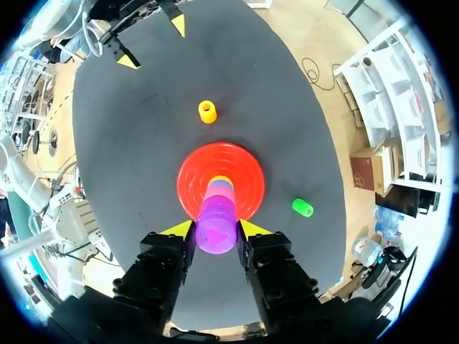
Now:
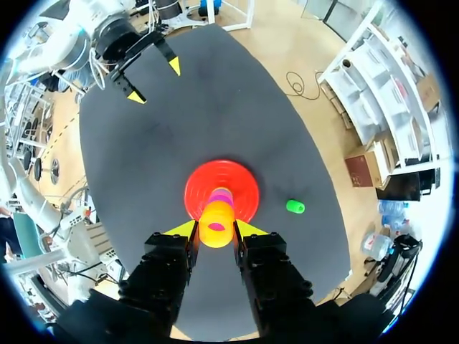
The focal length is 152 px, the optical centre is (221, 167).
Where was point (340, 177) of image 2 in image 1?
[343, 174]
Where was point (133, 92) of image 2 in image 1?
[125, 56]
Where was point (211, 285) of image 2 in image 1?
[200, 278]
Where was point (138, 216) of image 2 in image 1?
[126, 198]
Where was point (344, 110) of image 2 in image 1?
[357, 108]
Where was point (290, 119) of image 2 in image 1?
[309, 106]
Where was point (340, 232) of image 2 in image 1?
[340, 238]
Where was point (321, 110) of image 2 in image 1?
[334, 102]
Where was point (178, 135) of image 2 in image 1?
[177, 108]
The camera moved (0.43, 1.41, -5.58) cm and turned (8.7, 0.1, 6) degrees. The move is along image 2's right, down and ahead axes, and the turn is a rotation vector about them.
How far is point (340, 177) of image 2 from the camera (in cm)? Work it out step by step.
Match in image 1: (343, 174)
Lens distortion: too large to triangulate
Estimated depth ~ 105.1 cm
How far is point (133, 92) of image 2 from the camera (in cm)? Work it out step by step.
Match in image 1: (125, 56)
Lens distortion: too large to triangulate
Estimated depth ~ 23.3 cm
